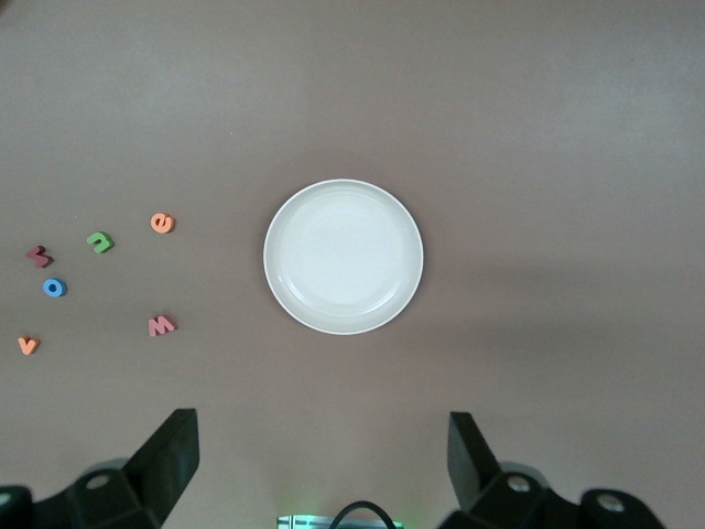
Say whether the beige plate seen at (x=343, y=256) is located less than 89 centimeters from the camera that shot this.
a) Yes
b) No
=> a) Yes
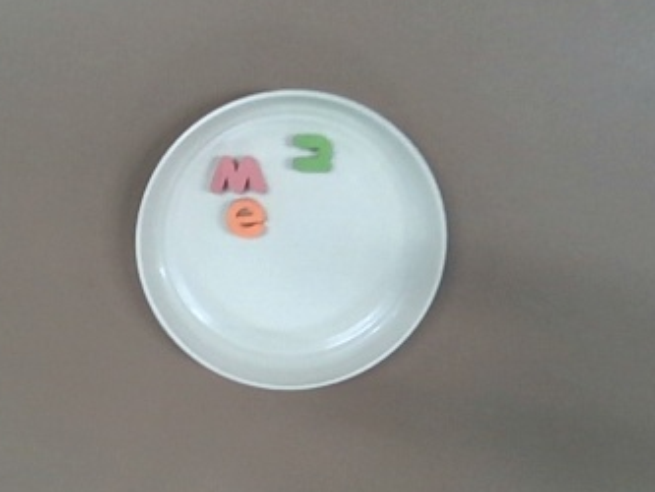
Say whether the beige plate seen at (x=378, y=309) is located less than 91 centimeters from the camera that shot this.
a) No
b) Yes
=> b) Yes
